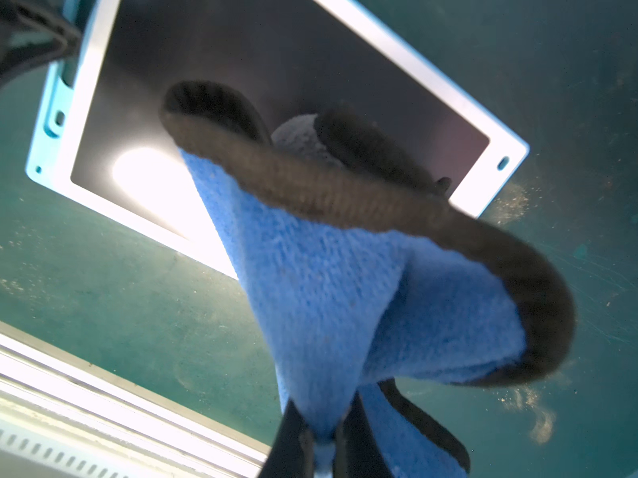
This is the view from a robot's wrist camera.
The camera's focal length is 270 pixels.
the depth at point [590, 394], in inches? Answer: About 11.7 in.
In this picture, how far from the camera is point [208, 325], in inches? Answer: About 9.0 in.
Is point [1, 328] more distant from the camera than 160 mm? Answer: Yes.
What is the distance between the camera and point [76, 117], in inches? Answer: About 6.4 in.
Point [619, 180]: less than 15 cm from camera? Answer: No.
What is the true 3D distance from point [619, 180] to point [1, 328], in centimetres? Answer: About 49.9 cm.
